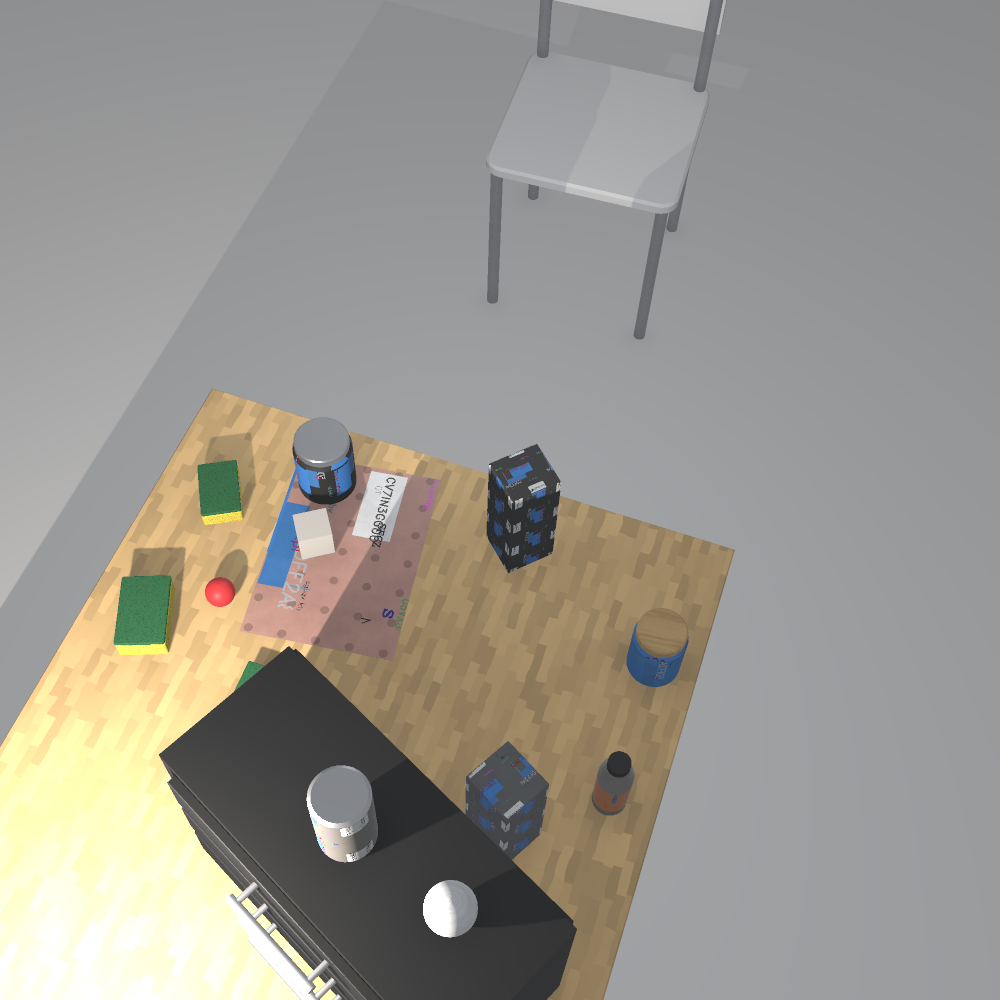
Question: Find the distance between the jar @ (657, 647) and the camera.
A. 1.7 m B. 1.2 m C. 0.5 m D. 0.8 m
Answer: A

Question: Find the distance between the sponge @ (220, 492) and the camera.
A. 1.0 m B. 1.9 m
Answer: B

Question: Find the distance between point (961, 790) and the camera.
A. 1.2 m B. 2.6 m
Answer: B

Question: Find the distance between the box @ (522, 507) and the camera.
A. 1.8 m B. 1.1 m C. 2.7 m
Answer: A

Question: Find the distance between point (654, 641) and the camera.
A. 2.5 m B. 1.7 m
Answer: B

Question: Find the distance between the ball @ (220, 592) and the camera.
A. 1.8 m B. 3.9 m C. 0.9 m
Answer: A

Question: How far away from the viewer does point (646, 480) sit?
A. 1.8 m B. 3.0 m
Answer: B

